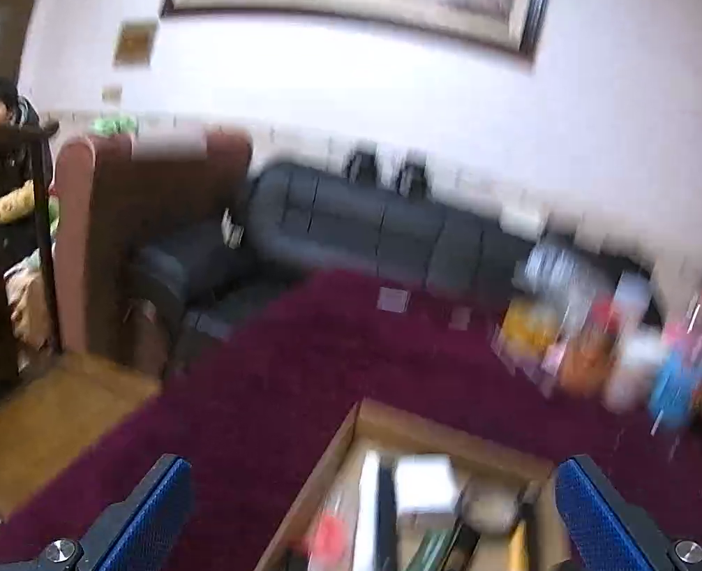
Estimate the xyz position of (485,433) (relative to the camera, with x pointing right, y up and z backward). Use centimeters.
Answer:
(14.9, -16.2, -43.7)

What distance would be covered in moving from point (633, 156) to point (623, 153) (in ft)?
0.180

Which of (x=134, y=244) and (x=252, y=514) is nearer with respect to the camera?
(x=252, y=514)

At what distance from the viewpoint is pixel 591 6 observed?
1.393 m

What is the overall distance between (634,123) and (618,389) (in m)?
1.529

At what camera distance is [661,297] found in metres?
1.682

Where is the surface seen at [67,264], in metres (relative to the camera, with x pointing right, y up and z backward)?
(-0.898, 0.094, -1.144)

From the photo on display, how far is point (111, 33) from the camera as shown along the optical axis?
193.3 centimetres

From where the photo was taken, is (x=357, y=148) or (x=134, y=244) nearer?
(x=134, y=244)

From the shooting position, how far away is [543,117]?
1.619 m

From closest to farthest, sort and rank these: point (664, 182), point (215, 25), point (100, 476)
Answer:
point (100, 476) < point (664, 182) < point (215, 25)

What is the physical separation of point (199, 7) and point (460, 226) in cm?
174.0

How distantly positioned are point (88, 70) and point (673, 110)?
3.140 m

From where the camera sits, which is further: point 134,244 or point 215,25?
point 215,25

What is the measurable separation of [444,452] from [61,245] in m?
1.298

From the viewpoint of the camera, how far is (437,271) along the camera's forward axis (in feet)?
5.319

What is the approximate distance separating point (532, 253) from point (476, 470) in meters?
1.383

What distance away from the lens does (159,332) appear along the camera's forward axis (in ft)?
4.398

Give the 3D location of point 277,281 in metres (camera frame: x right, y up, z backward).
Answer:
(-0.291, 0.018, -1.679)

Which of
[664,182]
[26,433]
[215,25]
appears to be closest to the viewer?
[26,433]

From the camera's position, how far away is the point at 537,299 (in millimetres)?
1482

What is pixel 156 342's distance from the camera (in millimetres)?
1356

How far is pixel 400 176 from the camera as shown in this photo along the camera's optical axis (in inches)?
68.27
